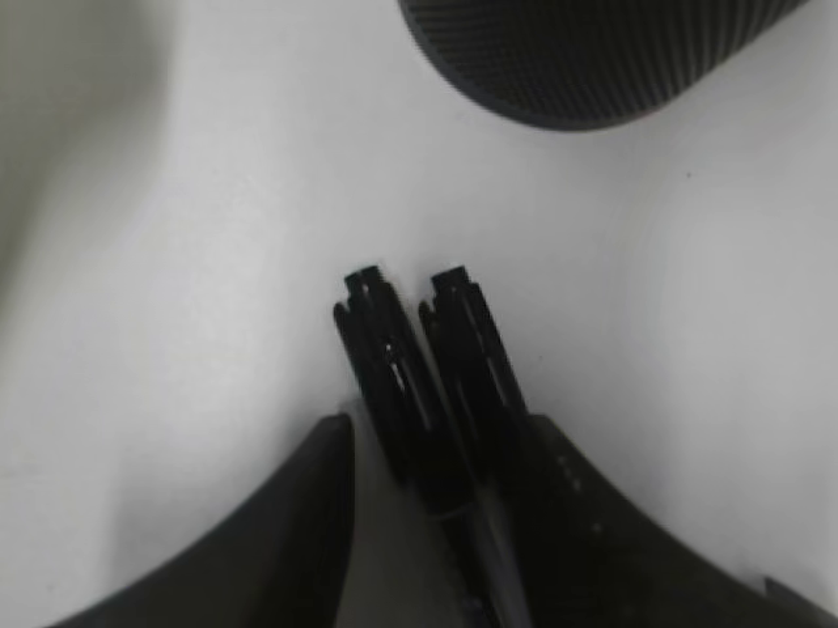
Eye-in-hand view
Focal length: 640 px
my fingertips and the pen holder at (602, 52): how far apart, in meters? -> ~0.079 m
What would it take, sideways and vertically, for the arm to point at the pens at (393, 380), in meters? -> 0.008 m left / 0.017 m up
Along the direction of approach, how far does the pens at (393, 380) lie ahead of the tips, in meters? -> ~0.008 m
